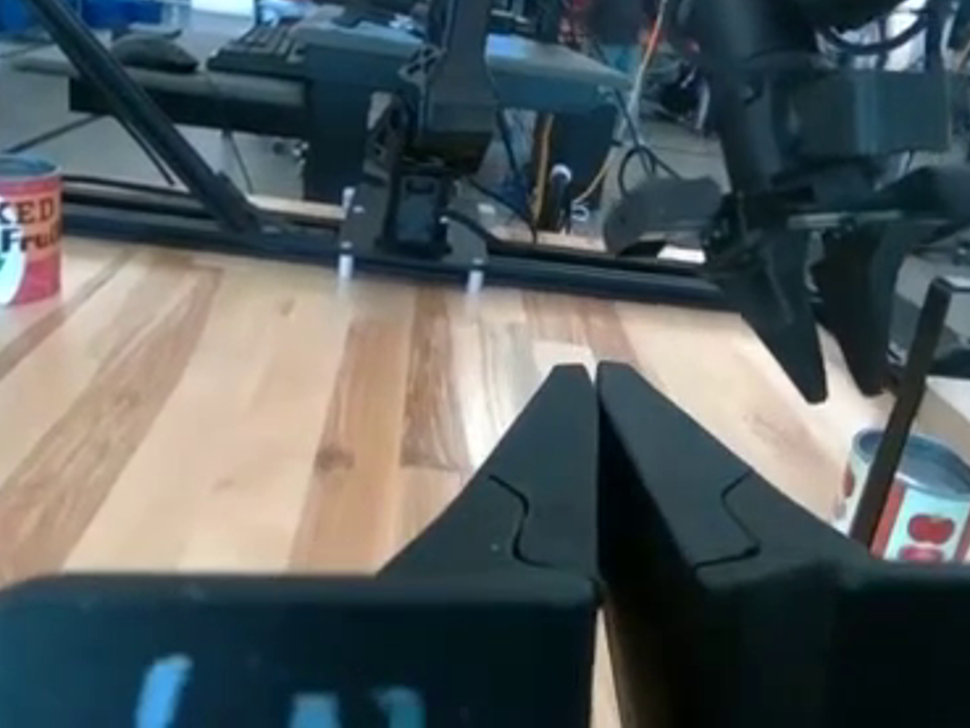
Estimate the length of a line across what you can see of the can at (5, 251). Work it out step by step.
Physical size ≈ 10.1 cm
Edges: (5, 156), (5, 306)
Size in pixels = 306 − 156 = 150 px
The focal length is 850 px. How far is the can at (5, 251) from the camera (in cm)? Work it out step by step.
Distance = focal length × physical size / size in pixels = 850 × 10.1 / 150 = 57.2 cm
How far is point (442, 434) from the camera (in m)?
0.487
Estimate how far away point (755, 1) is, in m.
0.393
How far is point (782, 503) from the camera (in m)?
0.068
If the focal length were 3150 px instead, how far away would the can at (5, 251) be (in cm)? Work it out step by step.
Distance = focal length × physical size / size in pixels = 3150 × 10.1 / 150 = 212.1 cm
